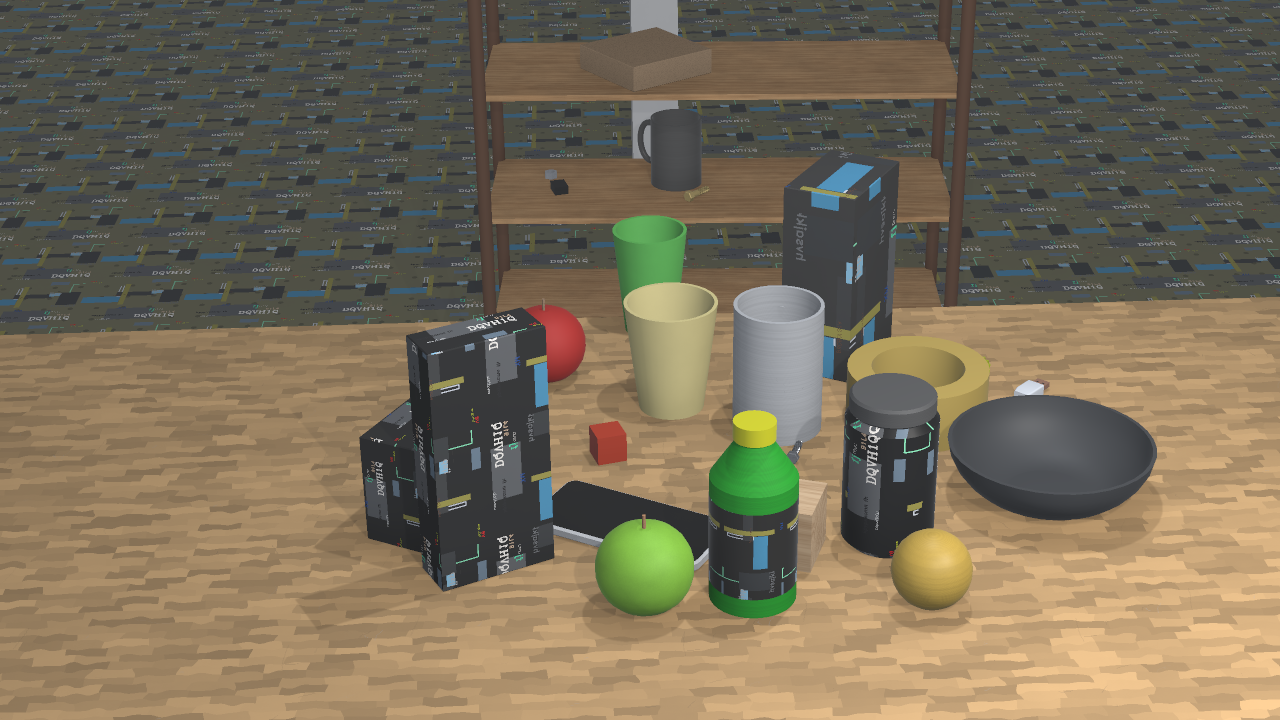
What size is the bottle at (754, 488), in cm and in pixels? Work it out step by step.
Physical span: about 14.8 cm
Edges: (754, 410), (754, 617)
Span in the image = 617 - 410 = 207 px
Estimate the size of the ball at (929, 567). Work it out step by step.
Physical span: about 5.6 cm
Edges: (902, 540), (960, 598)
Span in the image = sqrt((960 - 902)^2 + (598 - 540)^2) = 82 px
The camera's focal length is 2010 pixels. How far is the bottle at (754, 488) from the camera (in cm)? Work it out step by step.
Distance from the camera = focal length * physical span / span in the image = 2010 * 14.8 / 207 = 143.7 cm
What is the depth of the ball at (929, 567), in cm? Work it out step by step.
Distance from the camera = focal length * physical span / span in the image = 2010 * 5.6 / 82 = 137.3 cm
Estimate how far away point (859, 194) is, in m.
1.66
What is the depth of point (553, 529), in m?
1.50
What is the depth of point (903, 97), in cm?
309.3
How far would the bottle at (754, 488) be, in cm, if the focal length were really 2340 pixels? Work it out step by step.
Distance from the camera = focal length * physical span / span in the image = 2340 * 14.8 / 207 = 167.3 cm
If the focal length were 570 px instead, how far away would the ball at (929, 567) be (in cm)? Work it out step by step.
Distance from the camera = focal length * physical span / span in the image = 570 * 5.6 / 82 = 38.9 cm
